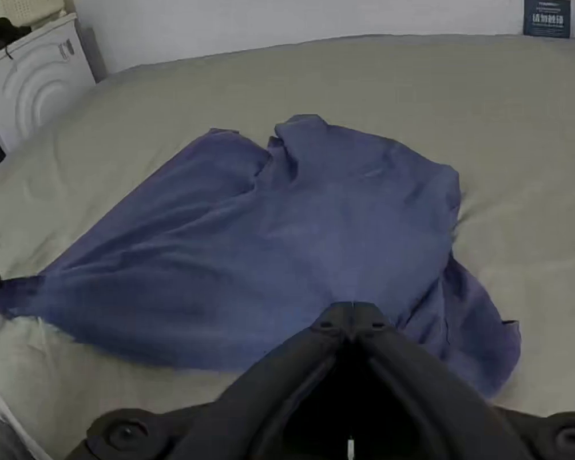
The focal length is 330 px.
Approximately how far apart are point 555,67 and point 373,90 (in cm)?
44.0

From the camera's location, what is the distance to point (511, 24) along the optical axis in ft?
2.347

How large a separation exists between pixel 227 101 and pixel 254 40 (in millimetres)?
561

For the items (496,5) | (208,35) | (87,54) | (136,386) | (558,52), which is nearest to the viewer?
(136,386)

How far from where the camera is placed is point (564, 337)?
0.639ft

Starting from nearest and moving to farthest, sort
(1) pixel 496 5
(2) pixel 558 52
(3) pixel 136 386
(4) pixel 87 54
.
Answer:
(3) pixel 136 386 < (2) pixel 558 52 < (1) pixel 496 5 < (4) pixel 87 54

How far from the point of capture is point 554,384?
0.178 m

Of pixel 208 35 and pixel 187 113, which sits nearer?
pixel 187 113

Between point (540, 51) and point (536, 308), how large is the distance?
0.754m

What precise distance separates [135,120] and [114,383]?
652 mm

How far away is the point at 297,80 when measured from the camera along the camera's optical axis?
2.233ft

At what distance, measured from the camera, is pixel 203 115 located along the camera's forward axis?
641 mm

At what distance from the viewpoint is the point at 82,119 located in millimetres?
863

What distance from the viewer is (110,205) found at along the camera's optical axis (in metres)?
0.486

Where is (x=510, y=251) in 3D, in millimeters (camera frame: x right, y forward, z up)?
(211, 264, -30)

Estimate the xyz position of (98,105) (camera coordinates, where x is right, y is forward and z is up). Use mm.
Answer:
(-649, 930, 368)

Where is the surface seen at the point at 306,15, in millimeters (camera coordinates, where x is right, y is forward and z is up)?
(37, 934, 718)

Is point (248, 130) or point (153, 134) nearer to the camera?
point (248, 130)

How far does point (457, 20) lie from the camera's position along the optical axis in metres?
0.779

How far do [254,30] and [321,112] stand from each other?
0.738 metres

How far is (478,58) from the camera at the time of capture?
0.590 meters

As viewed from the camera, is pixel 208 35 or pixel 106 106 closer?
pixel 106 106

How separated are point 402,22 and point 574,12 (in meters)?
0.621
